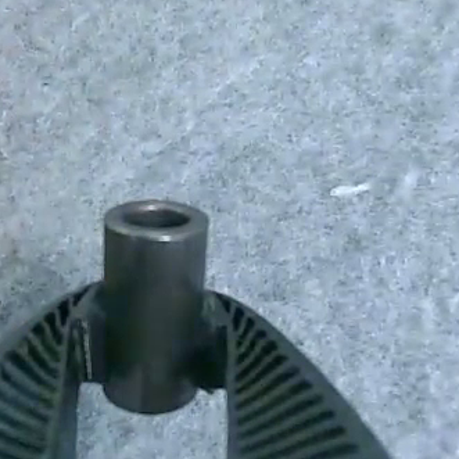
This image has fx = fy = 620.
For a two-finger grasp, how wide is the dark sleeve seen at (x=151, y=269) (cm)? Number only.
1.8

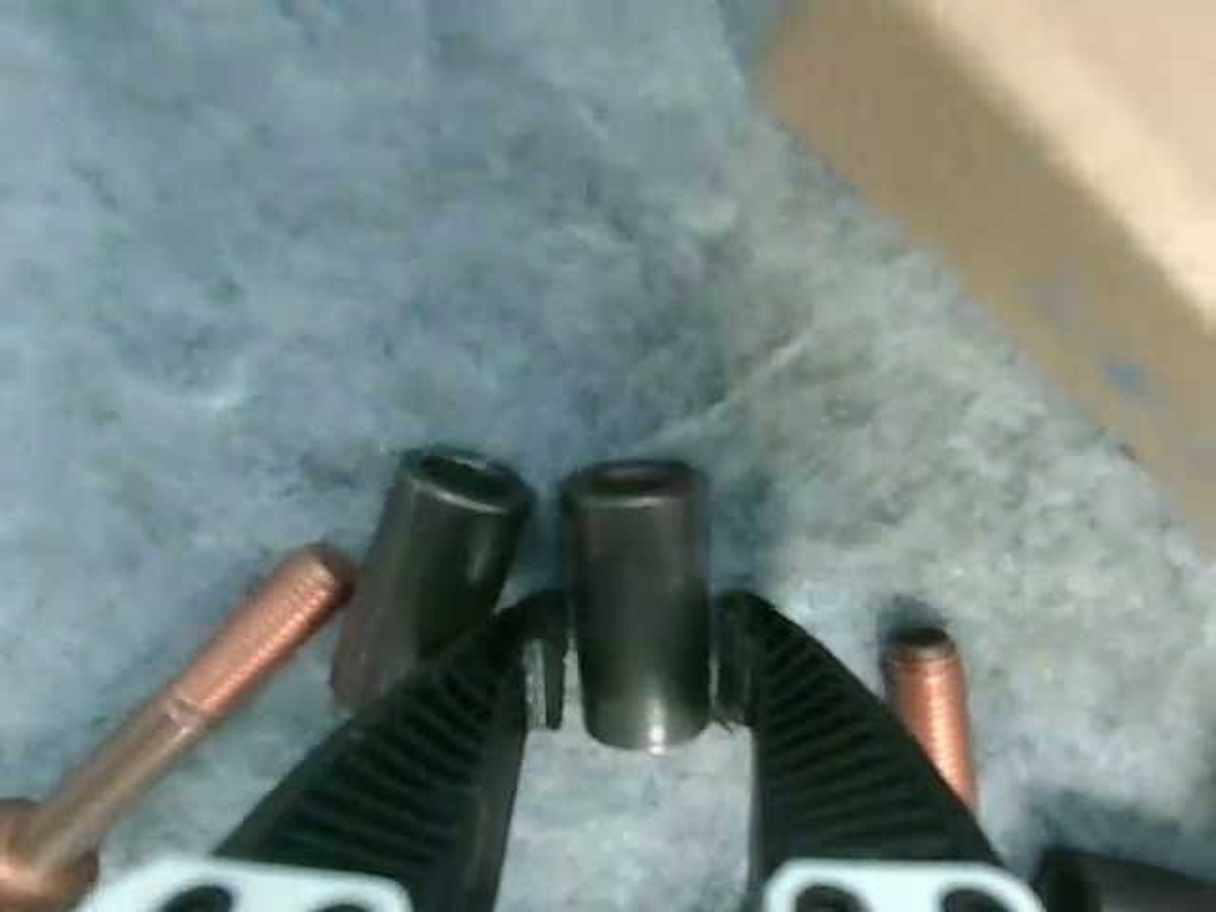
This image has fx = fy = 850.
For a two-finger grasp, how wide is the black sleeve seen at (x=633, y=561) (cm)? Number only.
1.8

